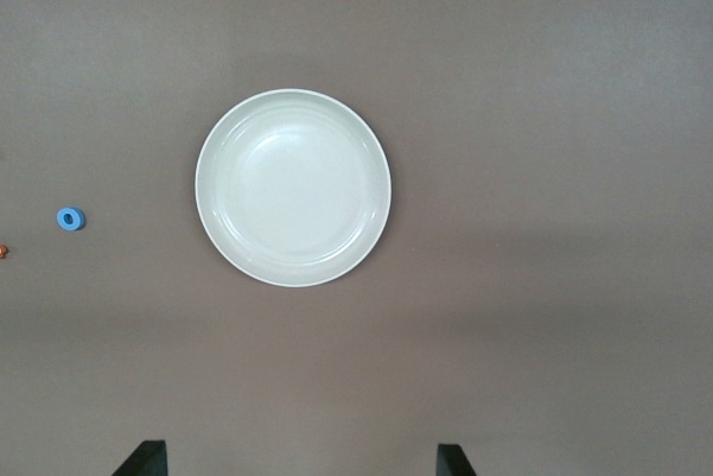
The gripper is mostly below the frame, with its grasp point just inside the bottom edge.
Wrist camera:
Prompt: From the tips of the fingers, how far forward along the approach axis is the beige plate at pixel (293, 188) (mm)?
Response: Around 336 mm.

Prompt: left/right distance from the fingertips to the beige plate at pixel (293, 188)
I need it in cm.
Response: 3.1 cm to the left.

